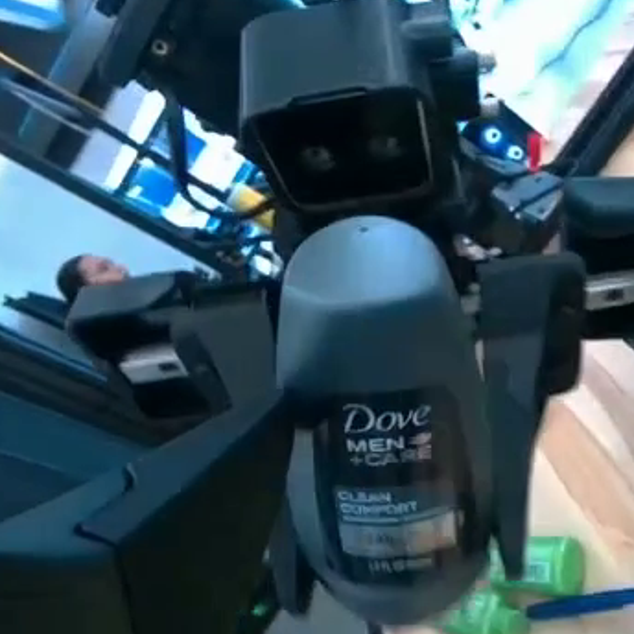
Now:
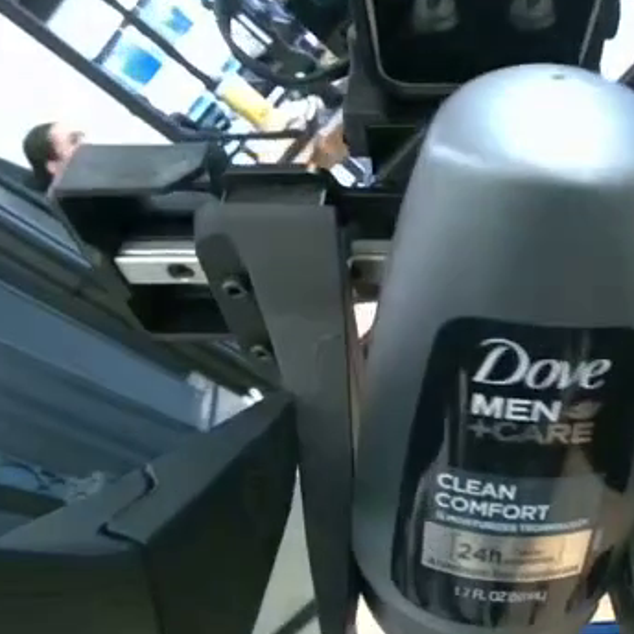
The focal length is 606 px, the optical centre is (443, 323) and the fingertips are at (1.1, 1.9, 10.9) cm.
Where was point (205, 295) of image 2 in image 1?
[188, 383]
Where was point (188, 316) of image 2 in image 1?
[177, 400]
